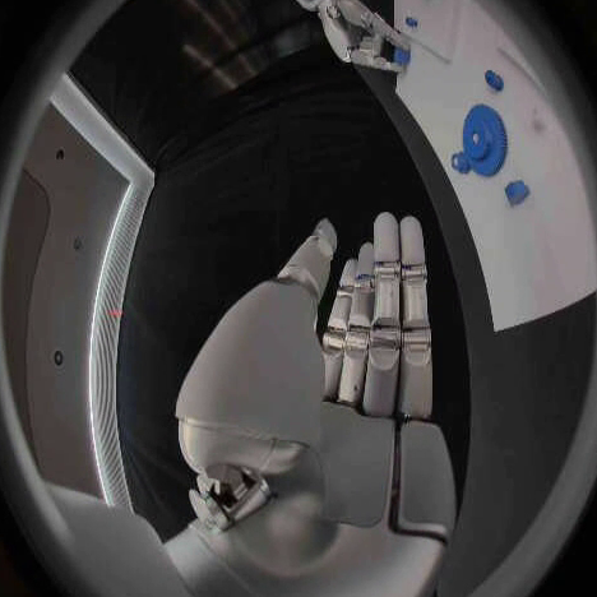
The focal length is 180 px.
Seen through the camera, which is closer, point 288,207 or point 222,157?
point 288,207

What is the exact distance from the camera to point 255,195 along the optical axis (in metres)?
0.81

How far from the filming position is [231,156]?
0.96 metres

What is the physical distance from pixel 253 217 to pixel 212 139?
0.92 m

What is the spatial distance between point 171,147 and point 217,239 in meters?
1.15

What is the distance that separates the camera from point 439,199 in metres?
0.21

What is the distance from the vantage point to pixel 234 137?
101.2 cm

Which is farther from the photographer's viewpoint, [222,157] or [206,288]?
[222,157]

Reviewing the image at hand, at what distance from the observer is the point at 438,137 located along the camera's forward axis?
160 millimetres

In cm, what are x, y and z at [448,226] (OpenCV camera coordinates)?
(22.7, -8.9, 19.7)

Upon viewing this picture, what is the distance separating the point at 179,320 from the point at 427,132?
103.9 cm

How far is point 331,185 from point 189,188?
3.196 ft

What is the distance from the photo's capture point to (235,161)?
93.0cm

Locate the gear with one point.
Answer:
(481, 128)

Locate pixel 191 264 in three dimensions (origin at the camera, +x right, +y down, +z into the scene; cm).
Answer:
(-56.1, -14.3, 81.5)

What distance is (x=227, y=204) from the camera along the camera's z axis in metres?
0.85

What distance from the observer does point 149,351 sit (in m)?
0.77
